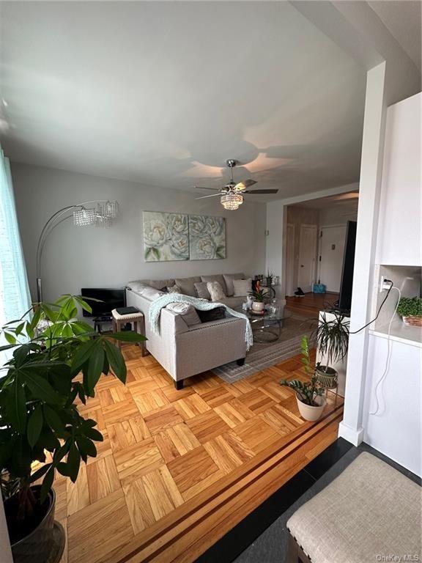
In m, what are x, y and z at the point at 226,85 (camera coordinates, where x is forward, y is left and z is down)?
(1.62, -0.11, -1.43)

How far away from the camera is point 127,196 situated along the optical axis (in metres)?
3.77

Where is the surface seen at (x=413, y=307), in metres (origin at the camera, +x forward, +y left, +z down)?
(1.50, -1.36, 0.18)

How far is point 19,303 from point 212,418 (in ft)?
6.05

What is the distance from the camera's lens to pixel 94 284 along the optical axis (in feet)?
11.8

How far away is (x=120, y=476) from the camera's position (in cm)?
133

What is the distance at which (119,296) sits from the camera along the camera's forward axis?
11.7ft

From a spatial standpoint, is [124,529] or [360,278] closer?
[124,529]

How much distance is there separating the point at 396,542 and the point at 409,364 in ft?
3.13

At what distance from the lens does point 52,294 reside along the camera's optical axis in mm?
3289

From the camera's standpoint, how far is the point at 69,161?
2953 mm

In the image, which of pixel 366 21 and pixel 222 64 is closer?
pixel 366 21

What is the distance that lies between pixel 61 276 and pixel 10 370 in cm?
316

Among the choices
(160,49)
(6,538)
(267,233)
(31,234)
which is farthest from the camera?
(267,233)

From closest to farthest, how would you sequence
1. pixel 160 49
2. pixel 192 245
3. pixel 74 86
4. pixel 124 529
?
1. pixel 124 529
2. pixel 160 49
3. pixel 74 86
4. pixel 192 245

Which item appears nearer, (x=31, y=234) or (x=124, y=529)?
(x=124, y=529)

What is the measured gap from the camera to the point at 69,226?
131 inches

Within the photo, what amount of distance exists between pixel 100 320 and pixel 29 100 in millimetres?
2648

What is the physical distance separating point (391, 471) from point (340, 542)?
0.37 metres

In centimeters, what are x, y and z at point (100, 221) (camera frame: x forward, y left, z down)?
(327, 162, -88)

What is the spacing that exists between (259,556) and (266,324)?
2839 millimetres

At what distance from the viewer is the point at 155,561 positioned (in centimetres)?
97

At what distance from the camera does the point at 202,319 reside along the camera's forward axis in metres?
2.32
